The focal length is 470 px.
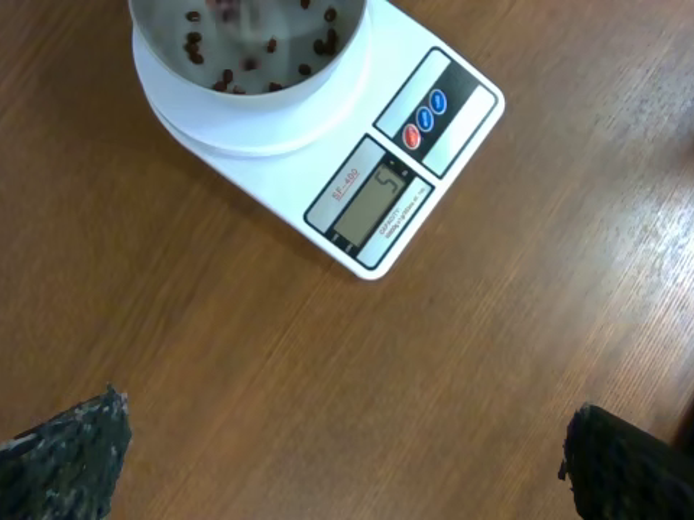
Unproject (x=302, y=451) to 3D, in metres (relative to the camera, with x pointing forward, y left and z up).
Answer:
(0.296, 0.028, -0.121)

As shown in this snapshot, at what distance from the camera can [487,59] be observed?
12.66 inches

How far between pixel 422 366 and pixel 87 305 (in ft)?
0.720

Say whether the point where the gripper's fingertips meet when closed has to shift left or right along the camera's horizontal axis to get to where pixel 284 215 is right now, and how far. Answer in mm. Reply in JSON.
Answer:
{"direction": "left", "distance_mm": 39}

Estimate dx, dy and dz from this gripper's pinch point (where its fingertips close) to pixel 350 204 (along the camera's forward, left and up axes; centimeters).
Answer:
(19.6, -0.2, 6.8)

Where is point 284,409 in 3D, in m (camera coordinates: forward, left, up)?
(0.299, 0.040, -0.095)

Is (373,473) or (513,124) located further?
(513,124)

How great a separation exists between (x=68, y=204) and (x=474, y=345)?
11.08 inches

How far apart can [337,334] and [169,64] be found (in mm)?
181

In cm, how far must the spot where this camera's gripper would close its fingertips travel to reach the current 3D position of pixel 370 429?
21.7

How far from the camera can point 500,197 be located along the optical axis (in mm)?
313

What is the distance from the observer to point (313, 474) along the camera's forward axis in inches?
11.62

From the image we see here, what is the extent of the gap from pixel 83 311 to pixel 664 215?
0.391 m

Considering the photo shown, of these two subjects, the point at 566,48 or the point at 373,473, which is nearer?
the point at 373,473

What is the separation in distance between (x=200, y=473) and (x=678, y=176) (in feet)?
1.225

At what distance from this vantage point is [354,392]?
300mm

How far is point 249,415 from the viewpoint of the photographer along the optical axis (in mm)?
298

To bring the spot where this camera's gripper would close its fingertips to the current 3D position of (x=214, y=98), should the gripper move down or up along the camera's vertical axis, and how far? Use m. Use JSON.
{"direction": "up", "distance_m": 0.118}

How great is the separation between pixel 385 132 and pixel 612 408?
9.13 inches

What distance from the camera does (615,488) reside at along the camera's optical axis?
0.082 m

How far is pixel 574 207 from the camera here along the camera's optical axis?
0.313m

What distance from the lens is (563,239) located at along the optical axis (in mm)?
311

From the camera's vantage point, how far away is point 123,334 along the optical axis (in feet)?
0.990

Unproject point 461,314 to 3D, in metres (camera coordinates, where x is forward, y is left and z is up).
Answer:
(0.306, -0.075, -0.035)
